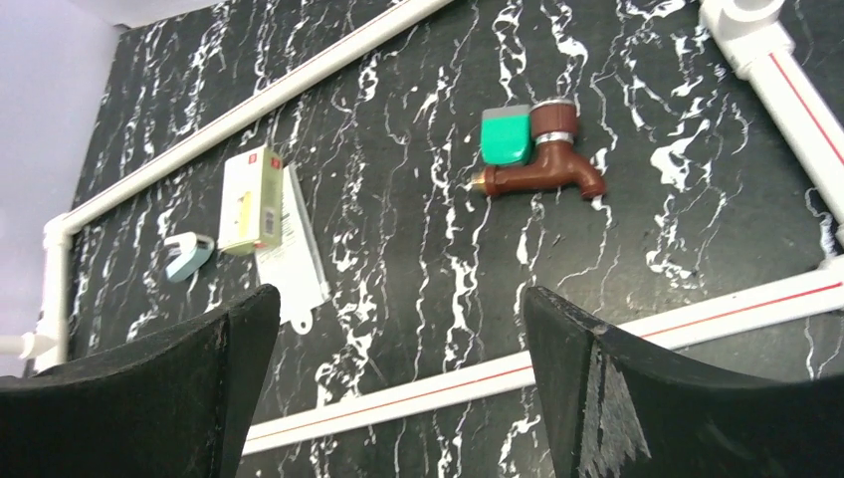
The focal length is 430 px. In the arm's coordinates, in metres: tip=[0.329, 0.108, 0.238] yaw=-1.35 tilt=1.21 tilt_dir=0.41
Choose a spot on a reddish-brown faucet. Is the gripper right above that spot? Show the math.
Reddish-brown faucet: pixel (542, 164)
Going straight down, the gripper lands at: (539, 335)
Error right in the picture ≈ 0.021 m
Error up in the picture ≈ 0.133 m
Picture right, in the arm's axes = (cos(yaw), sin(yaw)) = (cos(-1.35), sin(-1.35)) = (0.219, -0.976)
Picture up, in the arm's axes = (-sin(yaw), cos(yaw)) = (0.976, 0.219)
Move = error right × picture right + error up × picture up = 0.021 × (0.219, -0.976) + 0.133 × (0.976, 0.219) = (0.134, 0.009) m
Goal = tip + move = (0.329, 0.108) + (0.134, 0.009) = (0.463, 0.117) m
Distance to move = √(0.134² + 0.009²) = 0.134 m
Lined up (within 0.02 m)? 0.134 ≥ 0.02, so no
